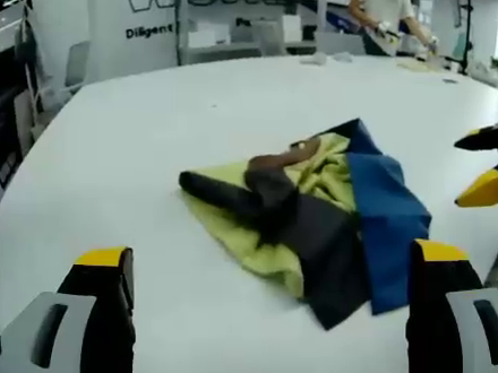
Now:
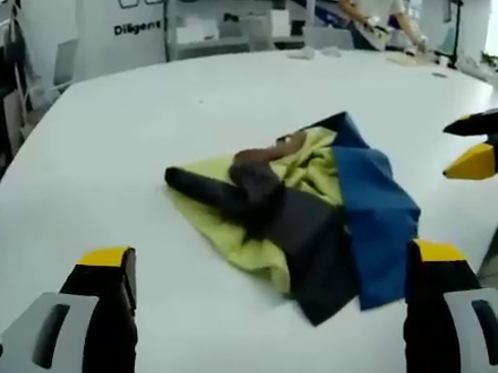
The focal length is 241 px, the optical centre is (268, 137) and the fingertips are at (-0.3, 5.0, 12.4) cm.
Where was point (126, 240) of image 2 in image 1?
[129, 242]
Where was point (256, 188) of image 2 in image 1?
[270, 193]
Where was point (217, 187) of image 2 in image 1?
[232, 191]
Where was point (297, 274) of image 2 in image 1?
[310, 278]
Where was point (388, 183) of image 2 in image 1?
[400, 190]
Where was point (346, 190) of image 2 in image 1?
[360, 196]
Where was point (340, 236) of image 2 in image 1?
[353, 242]
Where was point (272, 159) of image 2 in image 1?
[286, 165]
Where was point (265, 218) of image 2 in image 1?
[279, 223]
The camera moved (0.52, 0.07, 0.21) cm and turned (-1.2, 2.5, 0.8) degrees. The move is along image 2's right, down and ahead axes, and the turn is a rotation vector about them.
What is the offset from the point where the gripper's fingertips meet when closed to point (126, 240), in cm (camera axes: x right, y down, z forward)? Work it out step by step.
Same point in image 1: (129, 242)
Lens distortion: too large to triangulate
Depth ≈ 20.4 cm
Right of the camera ≈ -15.0 cm
Down from the camera ≈ 10.8 cm
Offset = (right, down, depth) - fingertips = (-15.0, 10.8, 20.4) - (-0.3, 5.0, 12.4) = (-14.7, 5.8, 8.0) cm
Between the fingers? no
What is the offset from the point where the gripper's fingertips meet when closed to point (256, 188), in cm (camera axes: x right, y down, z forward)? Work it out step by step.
Same point in image 1: (270, 193)
Lens distortion: small
Without the rotation = (270, 193) rotated by (1.2, -2.5, -0.8) degrees = (260, 188)
Shift in x = 260 - 256 = 4 px, too small to triangulate
Depth ≈ 23.6 cm
Right of the camera = (x - centre x) · depth / focal length = (256 - 268) · 23.6 / 241 = -1.2 cm
Down from the camera = (y - centre y) · depth / focal length = (188 - 137) · 23.6 / 241 = 5.0 cm
Offset = (right, down, depth) - fingertips = (-1.2, 5.0, 23.6) - (-0.3, 5.0, 12.4) = (-0.9, 0.0, 11.2) cm
Between the fingers? no
